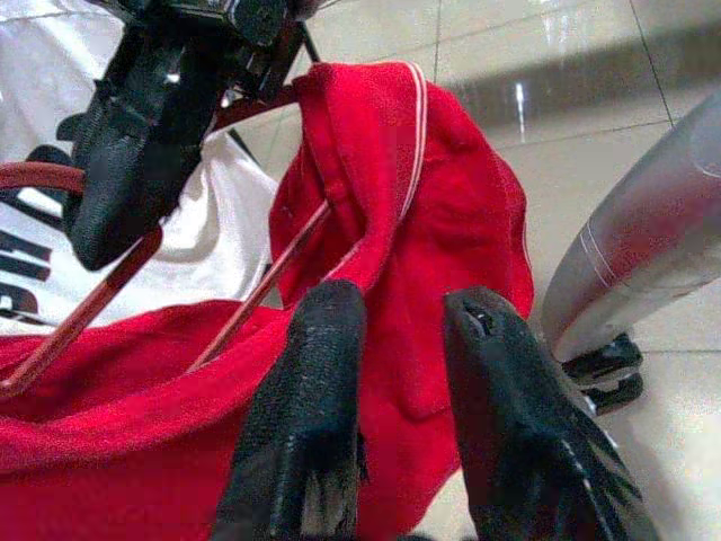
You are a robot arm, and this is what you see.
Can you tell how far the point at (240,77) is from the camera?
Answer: Depth: 17.6 centimeters.
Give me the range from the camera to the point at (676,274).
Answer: Depth: 34.1 centimeters.
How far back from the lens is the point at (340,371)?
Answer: Estimated at 6.9 centimeters.
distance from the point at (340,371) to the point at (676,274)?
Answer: Somewhere around 36.2 centimeters.
